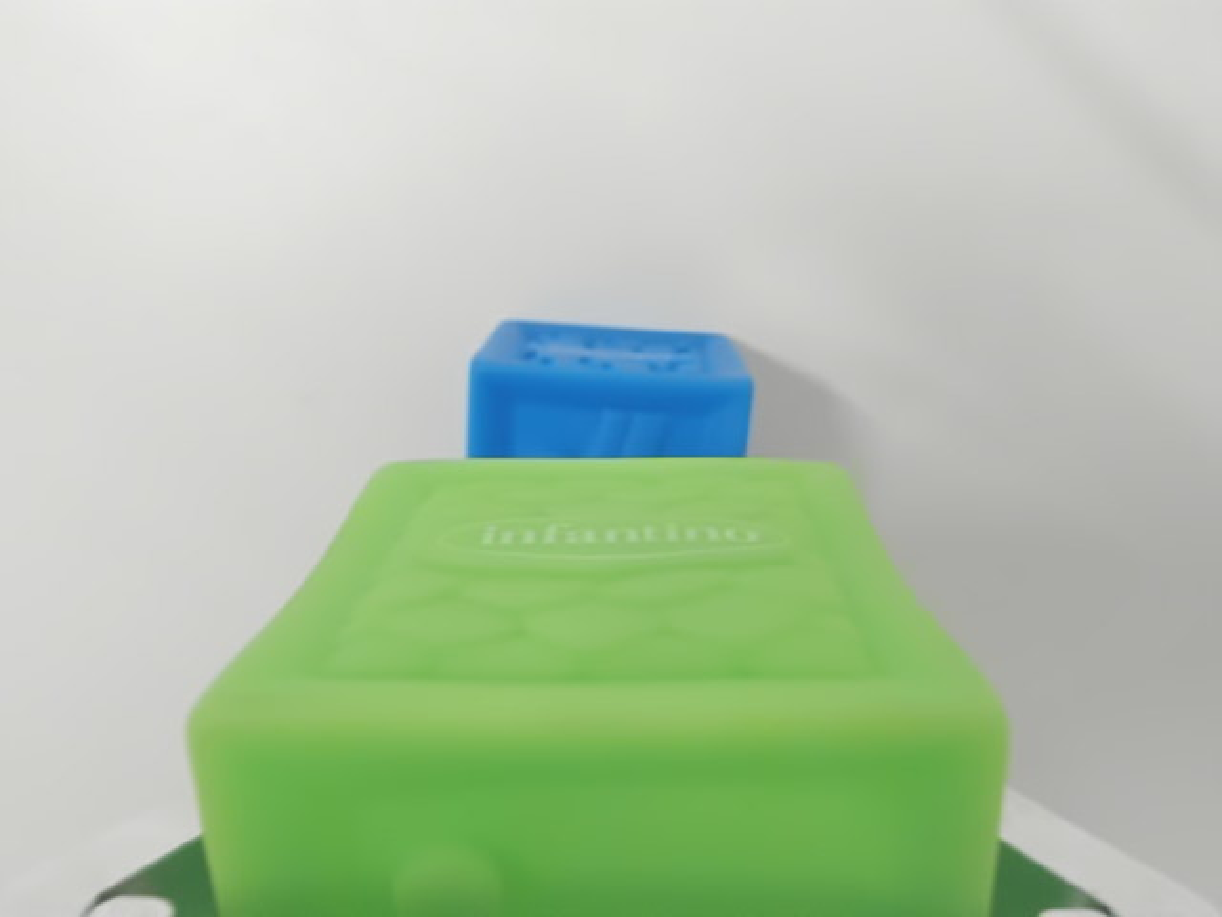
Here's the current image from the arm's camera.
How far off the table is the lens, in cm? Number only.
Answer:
22.5
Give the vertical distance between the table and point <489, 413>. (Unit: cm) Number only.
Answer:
4.8
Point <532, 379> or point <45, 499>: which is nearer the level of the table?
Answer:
point <45, 499>
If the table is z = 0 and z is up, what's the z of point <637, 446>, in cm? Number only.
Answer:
4.8
